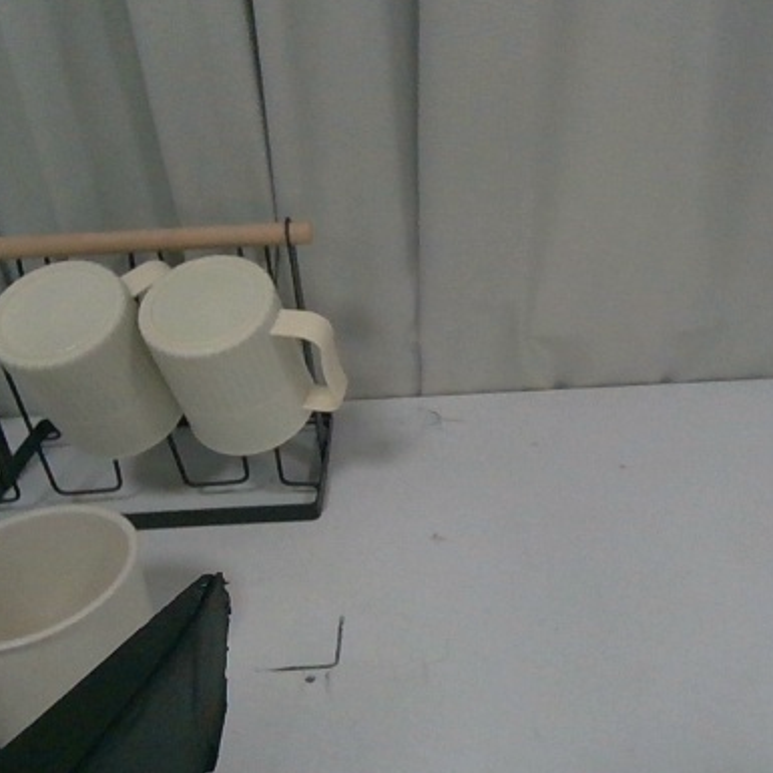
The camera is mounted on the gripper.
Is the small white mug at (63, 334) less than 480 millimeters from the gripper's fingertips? yes
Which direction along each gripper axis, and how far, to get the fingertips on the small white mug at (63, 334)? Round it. Go 0.21 meters to the left, 0.11 meters down and 0.29 meters forward.
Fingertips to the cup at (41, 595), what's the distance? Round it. 0.37 meters, roughly.
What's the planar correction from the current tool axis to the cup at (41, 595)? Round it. The in-plane displacement from the gripper axis to the cup at (41, 595) amounts to 0.21 meters to the left and 0.21 meters down.
